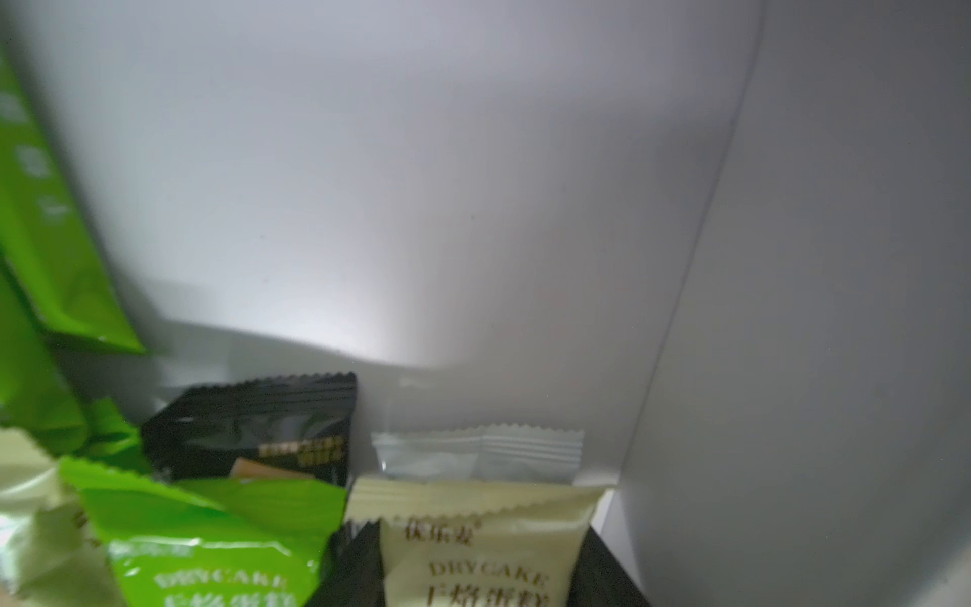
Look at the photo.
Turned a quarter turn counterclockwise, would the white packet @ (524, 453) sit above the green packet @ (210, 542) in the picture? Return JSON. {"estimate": "yes"}
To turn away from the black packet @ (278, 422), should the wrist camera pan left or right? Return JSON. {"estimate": "right"}
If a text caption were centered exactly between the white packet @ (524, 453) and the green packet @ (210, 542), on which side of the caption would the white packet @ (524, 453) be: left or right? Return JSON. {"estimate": "right"}
